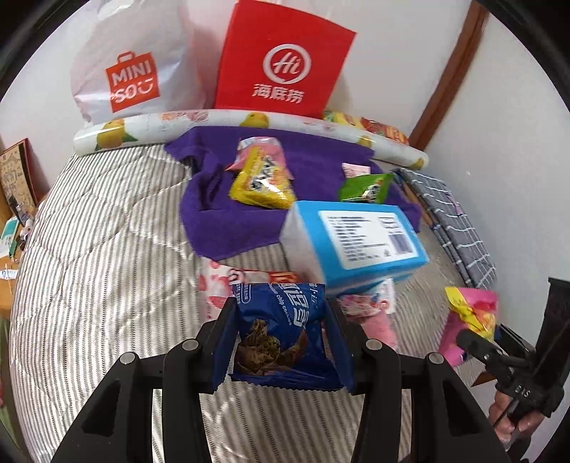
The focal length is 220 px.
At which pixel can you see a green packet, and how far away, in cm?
(363, 189), 29.2 cm

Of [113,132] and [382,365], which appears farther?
[113,132]

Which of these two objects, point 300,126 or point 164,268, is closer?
point 164,268

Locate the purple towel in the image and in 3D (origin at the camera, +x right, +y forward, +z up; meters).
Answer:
(228,221), at (-0.049, 0.199, 0.024)

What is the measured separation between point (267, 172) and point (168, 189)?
0.433 feet

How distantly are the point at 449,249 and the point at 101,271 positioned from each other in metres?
0.543

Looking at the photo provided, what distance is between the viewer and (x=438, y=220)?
361 mm

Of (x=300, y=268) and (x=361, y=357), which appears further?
(x=300, y=268)

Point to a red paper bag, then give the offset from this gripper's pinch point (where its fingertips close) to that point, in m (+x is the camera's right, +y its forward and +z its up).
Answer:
[281, 61], offset (0.001, 0.151, 0.363)

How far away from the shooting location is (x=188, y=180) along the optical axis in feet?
0.883

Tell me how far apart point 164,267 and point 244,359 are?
14.2 centimetres

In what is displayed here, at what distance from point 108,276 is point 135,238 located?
2.12 inches

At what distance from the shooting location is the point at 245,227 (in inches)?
8.19

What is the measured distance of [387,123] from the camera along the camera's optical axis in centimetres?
59.0

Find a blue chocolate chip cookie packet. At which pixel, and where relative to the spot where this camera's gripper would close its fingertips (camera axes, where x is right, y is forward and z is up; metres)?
(278, 335), offset (-0.001, -0.030, -0.008)

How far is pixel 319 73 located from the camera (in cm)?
31.6

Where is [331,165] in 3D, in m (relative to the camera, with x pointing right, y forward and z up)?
(0.092, 0.379, 0.153)

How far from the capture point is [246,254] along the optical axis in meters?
0.226

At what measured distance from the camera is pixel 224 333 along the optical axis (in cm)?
8.6

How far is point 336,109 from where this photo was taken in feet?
1.698

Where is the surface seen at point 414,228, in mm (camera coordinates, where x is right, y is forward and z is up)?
(232, 329, 33)

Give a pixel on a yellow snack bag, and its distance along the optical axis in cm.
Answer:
(260, 178), 23.5 cm

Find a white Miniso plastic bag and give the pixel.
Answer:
(132, 75)
